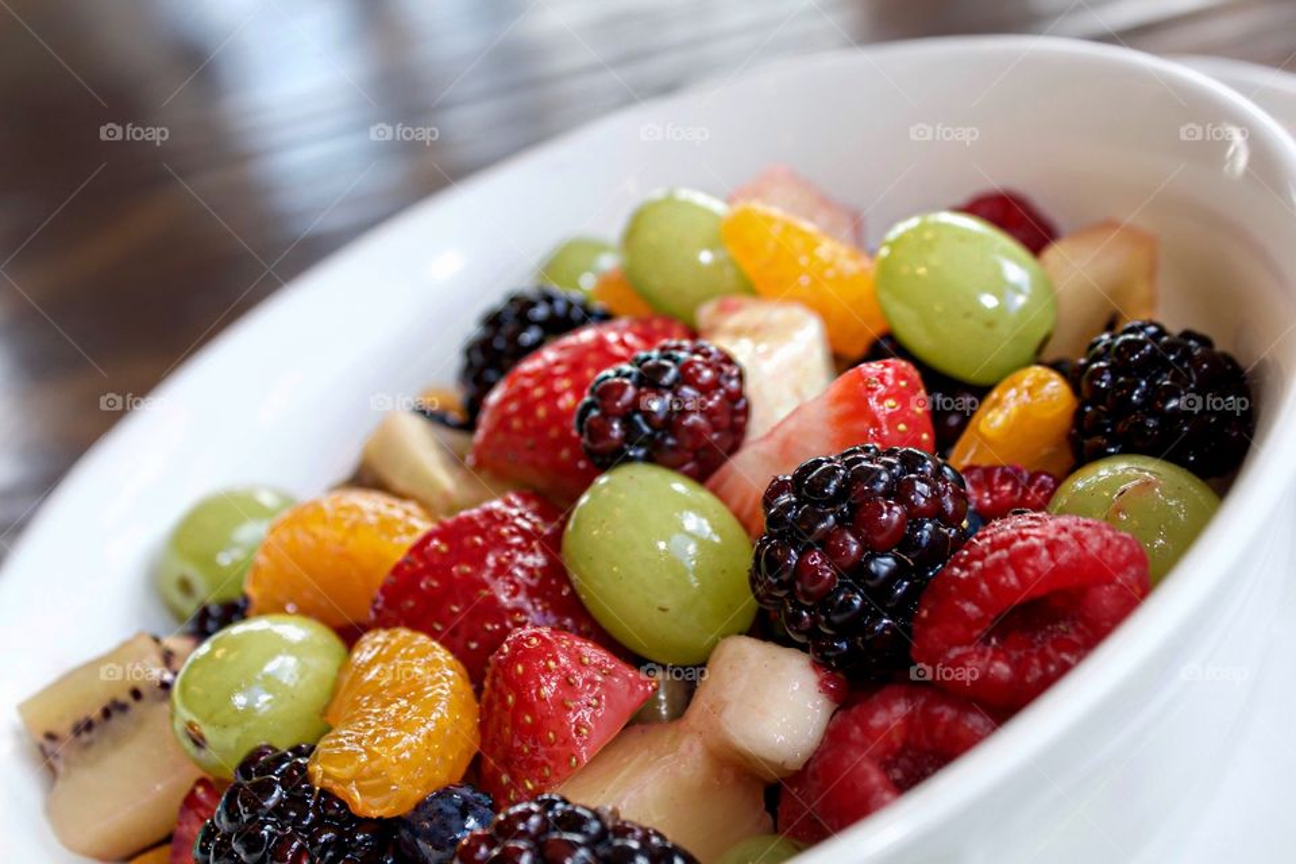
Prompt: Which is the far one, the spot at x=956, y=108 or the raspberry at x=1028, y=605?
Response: spot at x=956, y=108

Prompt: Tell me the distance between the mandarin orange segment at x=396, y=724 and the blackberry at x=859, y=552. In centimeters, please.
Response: 5.0

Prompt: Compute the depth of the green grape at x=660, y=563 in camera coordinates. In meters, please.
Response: 0.199

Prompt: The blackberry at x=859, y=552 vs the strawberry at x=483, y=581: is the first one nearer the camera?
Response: yes

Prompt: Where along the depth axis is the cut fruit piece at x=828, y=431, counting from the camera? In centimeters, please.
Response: 20.5

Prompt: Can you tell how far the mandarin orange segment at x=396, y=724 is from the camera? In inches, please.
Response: 7.5

